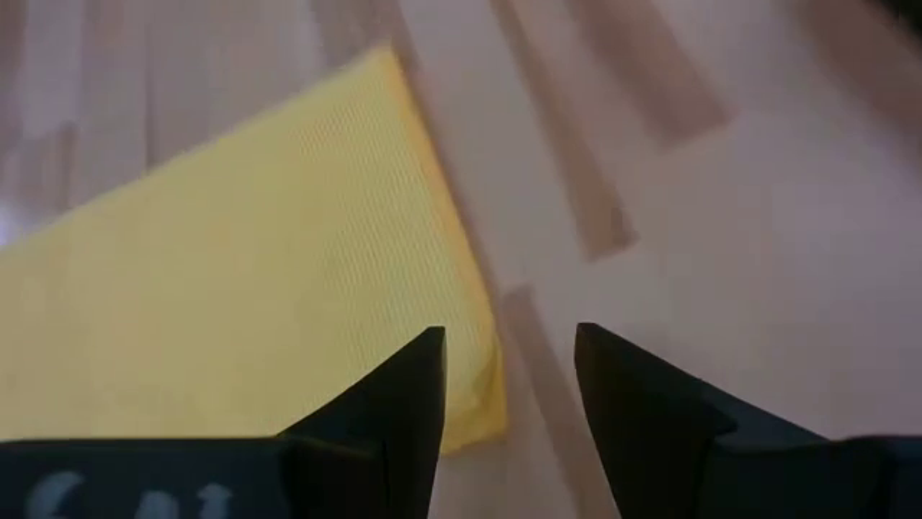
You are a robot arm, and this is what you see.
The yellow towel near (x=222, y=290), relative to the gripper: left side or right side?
Left.
